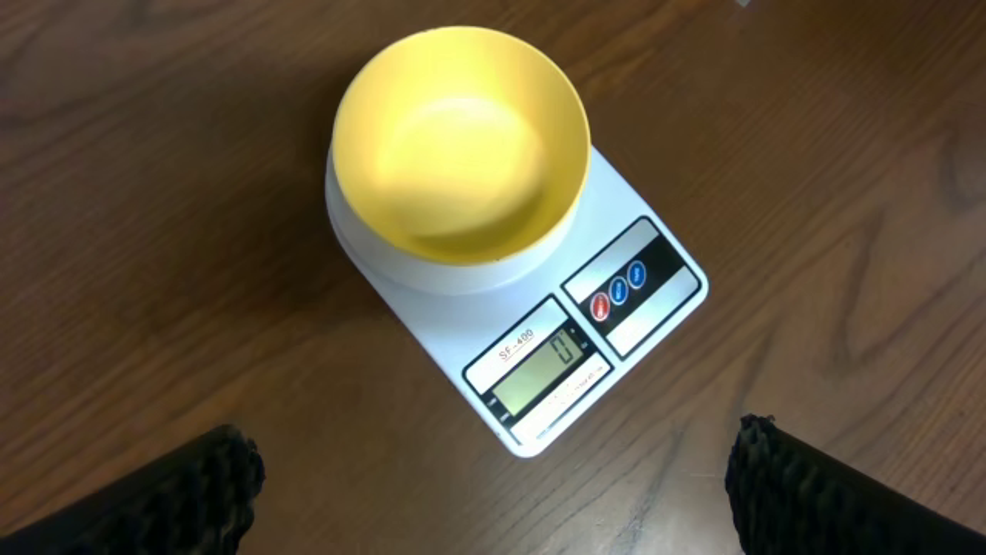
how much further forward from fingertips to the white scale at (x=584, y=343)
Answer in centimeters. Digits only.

16.5

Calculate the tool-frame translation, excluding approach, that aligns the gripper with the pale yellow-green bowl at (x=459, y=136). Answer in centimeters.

left by 2.1, up by 2.0

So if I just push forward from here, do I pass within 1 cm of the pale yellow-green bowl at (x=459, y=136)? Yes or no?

no

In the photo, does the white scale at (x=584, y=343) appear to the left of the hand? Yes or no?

no

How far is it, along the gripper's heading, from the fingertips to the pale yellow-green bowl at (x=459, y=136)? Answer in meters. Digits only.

0.214

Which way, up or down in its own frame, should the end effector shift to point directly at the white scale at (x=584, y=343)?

down

